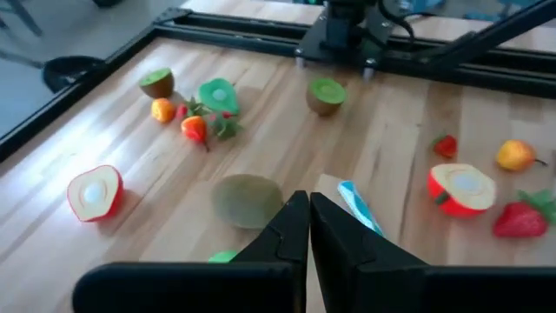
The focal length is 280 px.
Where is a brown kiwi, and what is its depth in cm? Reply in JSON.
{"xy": [248, 200], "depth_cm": 25.9}
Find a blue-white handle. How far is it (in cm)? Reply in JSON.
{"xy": [356, 204], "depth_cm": 27.6}
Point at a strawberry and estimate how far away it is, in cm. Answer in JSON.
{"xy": [521, 216], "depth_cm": 23.7}
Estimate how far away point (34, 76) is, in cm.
218.9
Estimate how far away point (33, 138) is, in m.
0.401
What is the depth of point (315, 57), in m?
0.420
